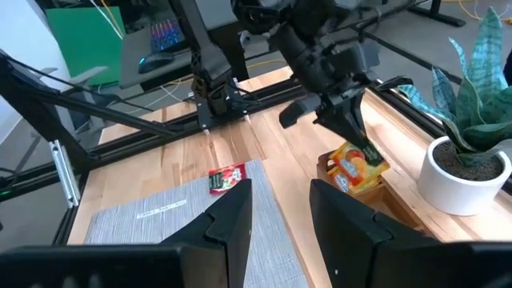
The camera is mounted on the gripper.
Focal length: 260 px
Distance from the fingertips to the yellow-orange tea sachet located at <357, 170>: 0.312m.
